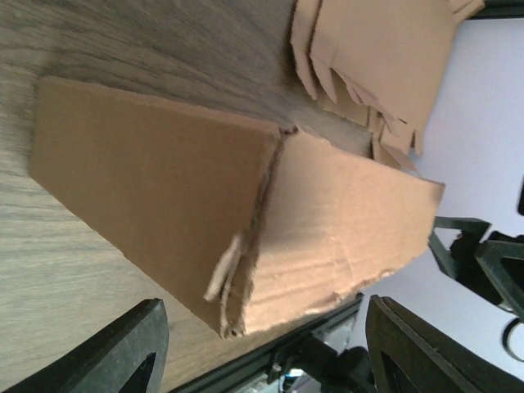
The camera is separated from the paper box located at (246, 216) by 9 cm.
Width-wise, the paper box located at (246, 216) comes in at 6 cm.
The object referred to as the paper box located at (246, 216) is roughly 23 cm long.
